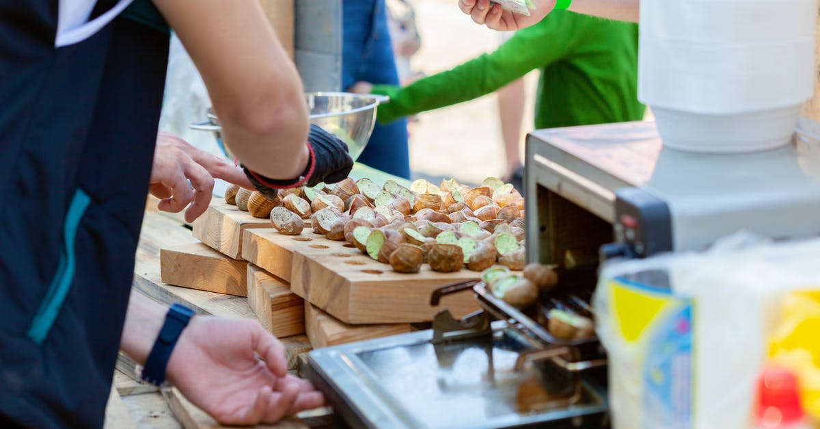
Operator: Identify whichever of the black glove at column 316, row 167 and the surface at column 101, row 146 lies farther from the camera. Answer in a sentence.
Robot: I'd go with the black glove at column 316, row 167.
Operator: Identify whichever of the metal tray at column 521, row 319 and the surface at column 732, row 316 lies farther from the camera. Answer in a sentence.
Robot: I'd go with the metal tray at column 521, row 319.
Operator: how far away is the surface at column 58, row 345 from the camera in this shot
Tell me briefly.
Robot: Approximately 5.0 feet.
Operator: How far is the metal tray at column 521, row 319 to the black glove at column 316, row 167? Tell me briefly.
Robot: Looks like 1.4 feet.
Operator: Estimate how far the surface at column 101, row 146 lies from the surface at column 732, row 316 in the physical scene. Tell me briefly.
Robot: Straight line: 2.3 feet.
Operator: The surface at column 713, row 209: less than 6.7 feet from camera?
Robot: yes
